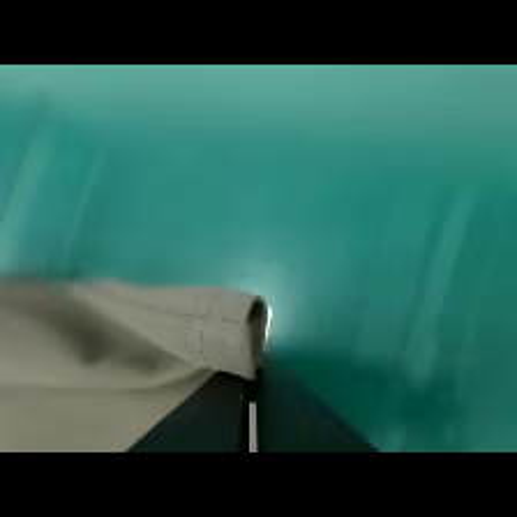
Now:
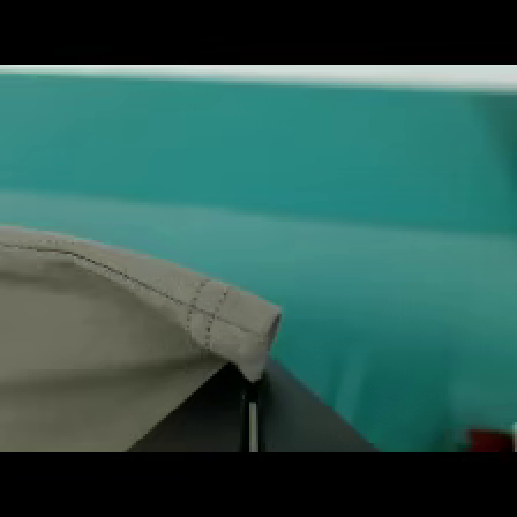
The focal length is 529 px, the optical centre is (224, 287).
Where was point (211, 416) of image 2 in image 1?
on the gripper
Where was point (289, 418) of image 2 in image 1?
on the gripper
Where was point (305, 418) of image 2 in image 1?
on the gripper
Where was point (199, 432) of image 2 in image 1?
on the gripper
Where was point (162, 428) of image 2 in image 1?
on the gripper
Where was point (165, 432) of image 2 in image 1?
on the gripper
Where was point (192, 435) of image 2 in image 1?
on the gripper
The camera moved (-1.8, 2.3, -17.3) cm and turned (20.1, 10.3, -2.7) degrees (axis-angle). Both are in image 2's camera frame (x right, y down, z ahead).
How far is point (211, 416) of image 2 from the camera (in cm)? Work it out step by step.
Same point in image 1: it moves with the camera, so can't triangulate
Depth: about 11.9 cm
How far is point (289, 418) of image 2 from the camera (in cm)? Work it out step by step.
Same point in image 1: it moves with the camera, so can't triangulate
Depth: about 12.3 cm
